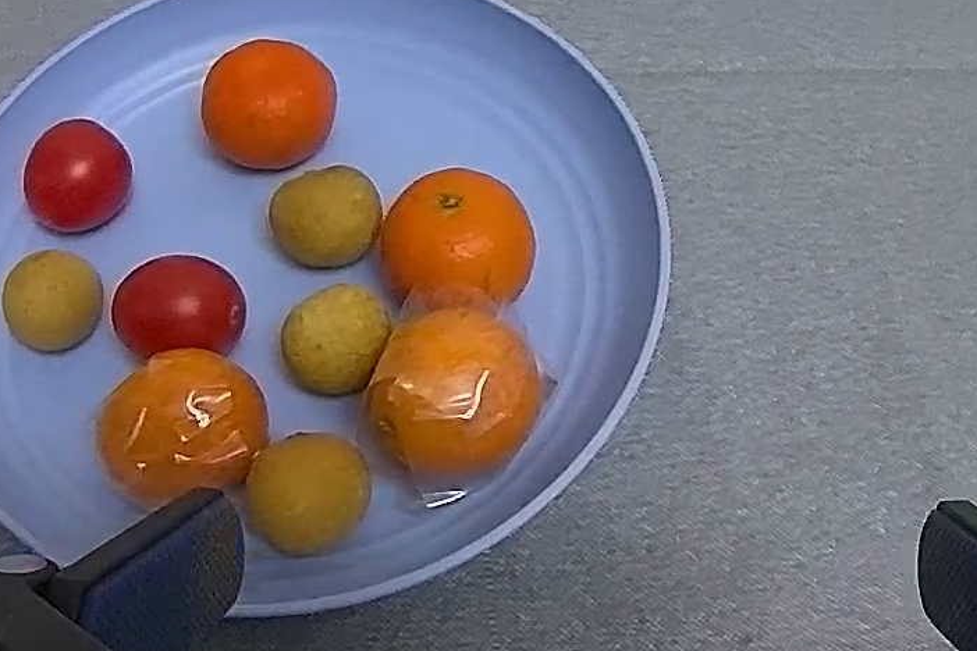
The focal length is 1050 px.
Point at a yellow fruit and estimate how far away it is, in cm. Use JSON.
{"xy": [340, 327], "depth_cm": 23.7}
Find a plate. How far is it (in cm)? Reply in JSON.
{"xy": [440, 70], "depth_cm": 30.3}
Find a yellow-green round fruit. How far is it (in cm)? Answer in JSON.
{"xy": [309, 479], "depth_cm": 21.6}
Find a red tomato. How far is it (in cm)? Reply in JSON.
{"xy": [77, 171], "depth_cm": 25.7}
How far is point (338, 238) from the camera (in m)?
0.256
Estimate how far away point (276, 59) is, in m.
0.275
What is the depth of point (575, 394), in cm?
24.3
